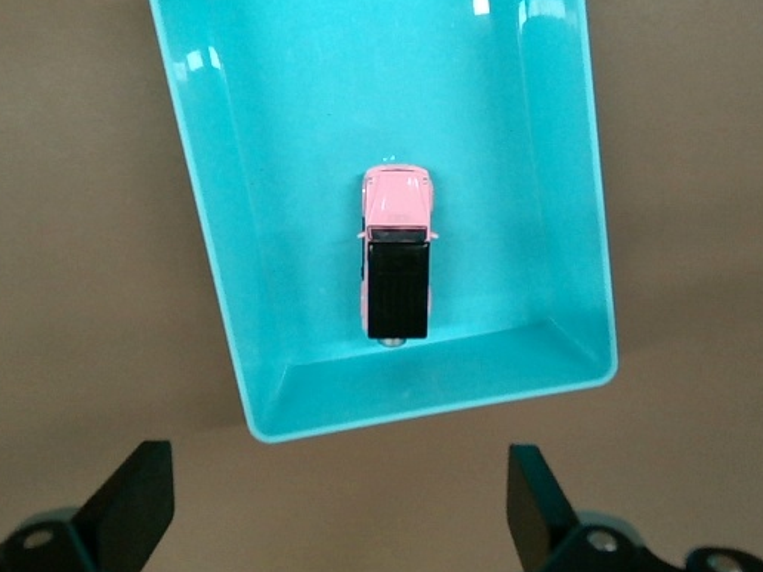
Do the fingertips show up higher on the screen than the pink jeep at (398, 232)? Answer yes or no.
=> no
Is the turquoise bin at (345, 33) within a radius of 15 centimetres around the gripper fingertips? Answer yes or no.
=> no
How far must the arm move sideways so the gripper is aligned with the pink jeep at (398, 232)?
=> 2.3 centimetres to the right
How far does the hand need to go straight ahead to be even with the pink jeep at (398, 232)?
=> ~24.2 centimetres
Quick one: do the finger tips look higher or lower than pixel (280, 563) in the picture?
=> higher
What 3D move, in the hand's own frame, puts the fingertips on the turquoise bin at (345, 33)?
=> 1.4 centimetres to the left, then 18.5 centimetres up, then 27.0 centimetres forward
